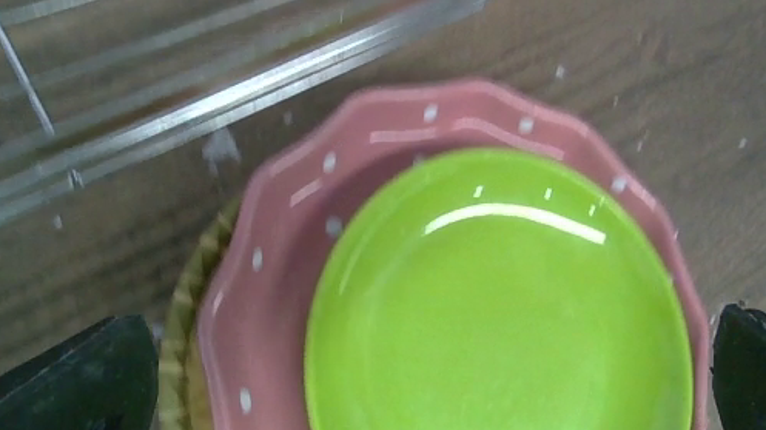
Q: For the shortest reach from an image edge to the green plate at <501, 324>, should the arm enter from the right or left edge?
A: right
Q: Should the camera swing left or right to carry the green plate at <501, 324> away from the centre of the view?
A: left
